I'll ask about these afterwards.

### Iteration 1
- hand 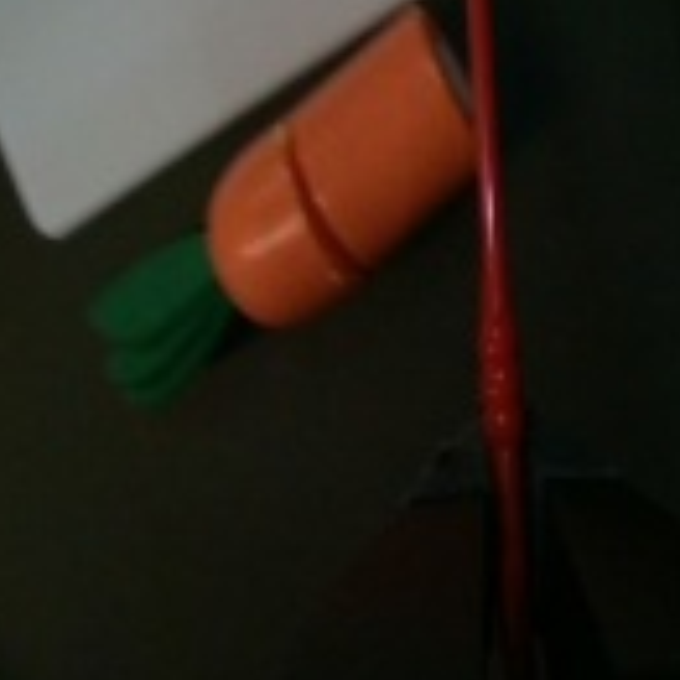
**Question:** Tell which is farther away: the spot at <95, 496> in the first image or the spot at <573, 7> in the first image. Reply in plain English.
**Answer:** That would be the spot at <95, 496> in the first image.

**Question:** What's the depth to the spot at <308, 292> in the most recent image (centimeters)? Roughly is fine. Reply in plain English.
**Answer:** Roughly 21 cm from the viewpoint.


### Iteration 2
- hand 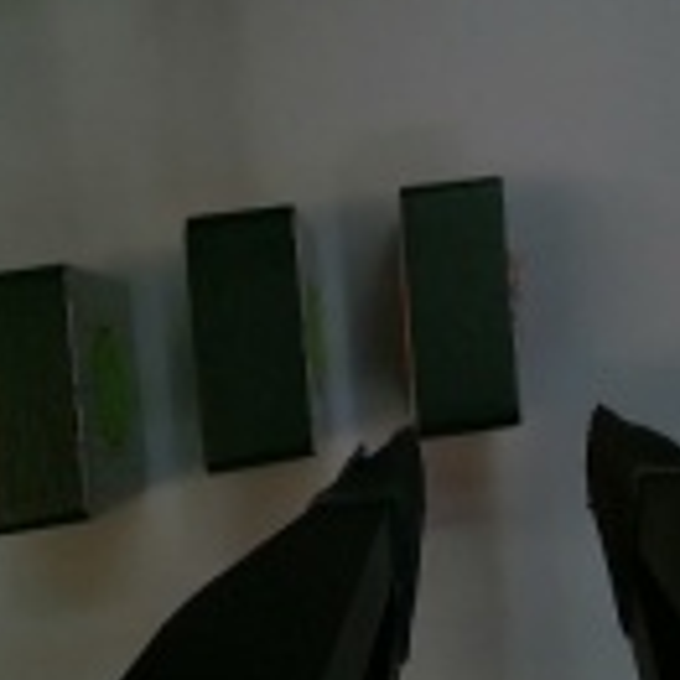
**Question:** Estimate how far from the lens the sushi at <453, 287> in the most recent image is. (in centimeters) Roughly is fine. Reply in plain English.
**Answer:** About 15 cm from the camera.

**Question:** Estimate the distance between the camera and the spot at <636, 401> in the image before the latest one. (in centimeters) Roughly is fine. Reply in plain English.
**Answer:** About 21 cm.

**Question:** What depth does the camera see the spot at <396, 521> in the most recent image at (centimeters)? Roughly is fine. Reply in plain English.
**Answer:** That's 12 cm.

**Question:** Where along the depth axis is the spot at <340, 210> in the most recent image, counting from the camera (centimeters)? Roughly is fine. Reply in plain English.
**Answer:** 19 cm or so.

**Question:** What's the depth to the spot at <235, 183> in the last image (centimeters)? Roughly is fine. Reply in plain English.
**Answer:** Around 19 cm.

